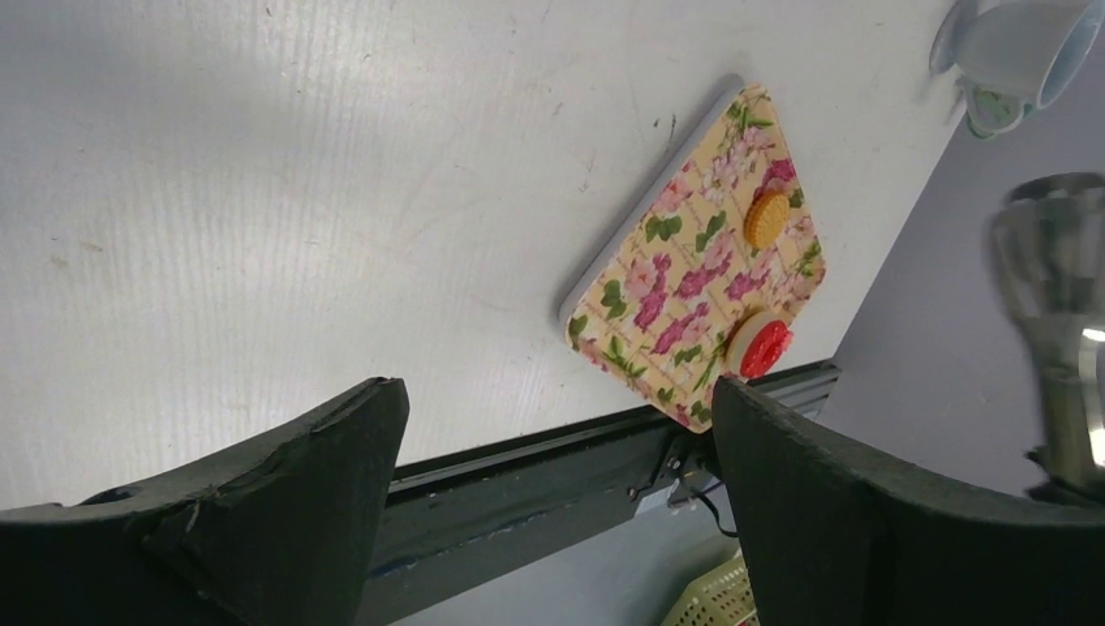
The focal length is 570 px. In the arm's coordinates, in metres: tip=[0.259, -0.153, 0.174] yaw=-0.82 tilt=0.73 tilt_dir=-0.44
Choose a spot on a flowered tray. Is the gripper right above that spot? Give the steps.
Flowered tray: pixel (680, 279)
Going straight down, the gripper lands at: (331, 202)
Error right in the picture ≈ 0.240 m
Error up in the picture ≈ -0.130 m
Picture right, in the arm's axes = (cos(yaw), sin(yaw)) = (cos(-0.82), sin(-0.82)) = (0.682, -0.731)
Picture up, in the arm's axes = (-sin(yaw), cos(yaw)) = (0.731, 0.682)
Move = error right × picture right + error up × picture up = 0.240 × (0.682, -0.731) + (-0.130) × (0.731, 0.682) = (0.069, -0.264) m
Target = tip + move = (0.259, -0.153) + (0.069, -0.264) = (0.328, -0.417) m
Distance to move = √(0.069² + (-0.264)²) = 0.273 m
Lined up (within 0.02 m)? 0.273 ≥ 0.02, so no
